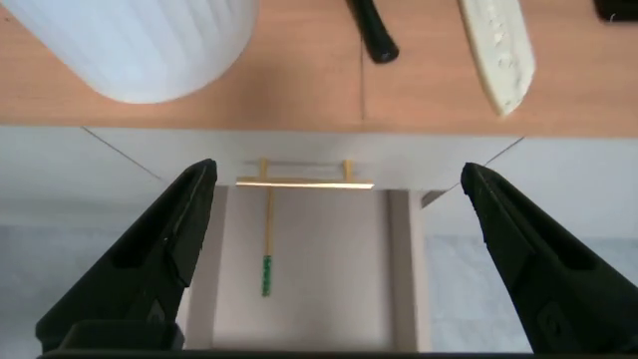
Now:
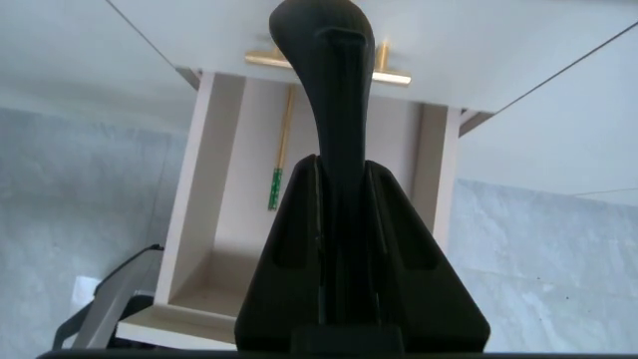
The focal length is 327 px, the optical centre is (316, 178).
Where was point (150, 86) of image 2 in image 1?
[143, 199]
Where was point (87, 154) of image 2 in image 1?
[70, 258]
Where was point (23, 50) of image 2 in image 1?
[27, 186]
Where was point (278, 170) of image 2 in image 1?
[267, 257]
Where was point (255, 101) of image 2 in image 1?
[239, 196]
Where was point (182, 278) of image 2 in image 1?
out of view
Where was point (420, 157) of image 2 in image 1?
[393, 228]
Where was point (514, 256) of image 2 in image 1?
[499, 300]
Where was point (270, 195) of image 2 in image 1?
[262, 282]
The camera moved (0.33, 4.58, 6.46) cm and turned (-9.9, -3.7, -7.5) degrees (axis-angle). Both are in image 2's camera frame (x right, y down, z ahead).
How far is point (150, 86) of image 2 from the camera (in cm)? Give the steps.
In image 1: (143, 199)
Lens distortion: small
Without the rotation = (143, 199) rotated by (9.9, 3.7, 7.5) degrees = (170, 122)
Shift in y = 122 - 86 = 36 px
Pixels from centre = 122 - 178 = -56 px
Depth = (focal length * move down - pixels from centre * move ahead) / shift = (327 * 4.58 - (-56) * 6.46) / 36 = (1497.66 - (-361.76)) / 36 = 1859.42 / 36 = 51.7 cm
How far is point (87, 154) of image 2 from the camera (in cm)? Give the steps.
In image 1: (70, 258)
Lens distortion: small
Without the rotation = (70, 258) rotated by (9.9, 3.7, 7.5) degrees = (101, 169)
Shift in y = 169 - 154 = 15 px
Pixels from centre = 169 - 178 = -9 px
Depth = (focal length * move down - pixels from centre * move ahead) / shift = (327 * 4.58 - (-9) * 6.46) / 15 = (1497.66 - (-58.14)) / 15 = 1555.8 / 15 = 103.7 cm
